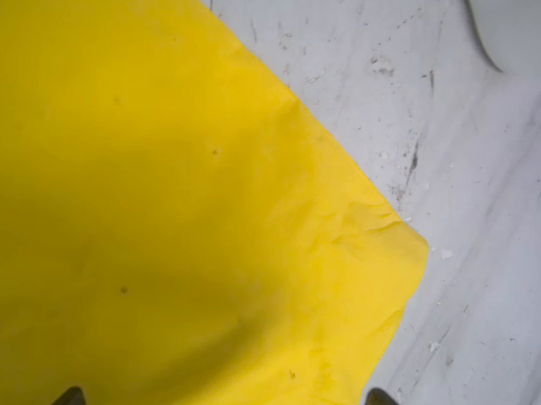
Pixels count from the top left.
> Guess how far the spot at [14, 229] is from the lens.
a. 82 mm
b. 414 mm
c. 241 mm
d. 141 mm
a
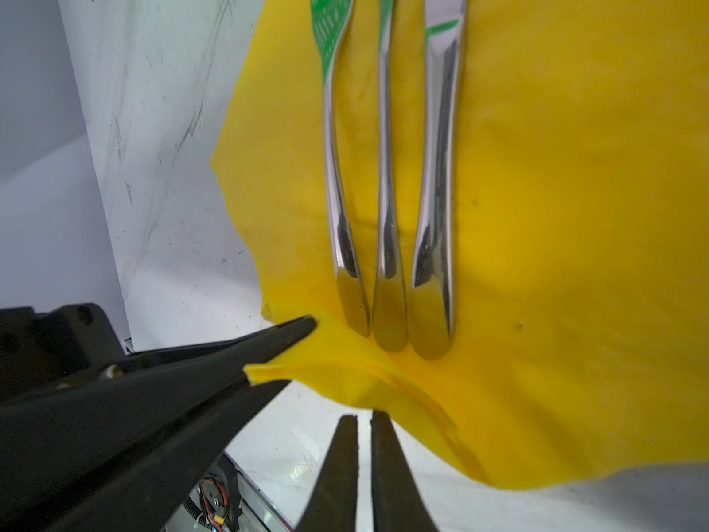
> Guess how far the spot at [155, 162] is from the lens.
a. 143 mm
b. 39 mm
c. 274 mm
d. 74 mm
c
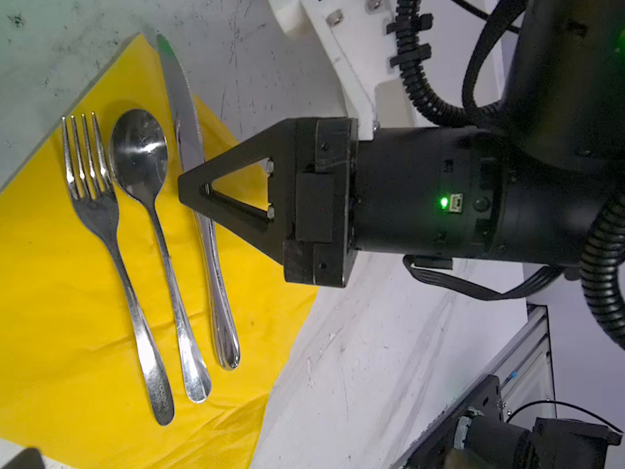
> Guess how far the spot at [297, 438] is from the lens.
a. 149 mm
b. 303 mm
b
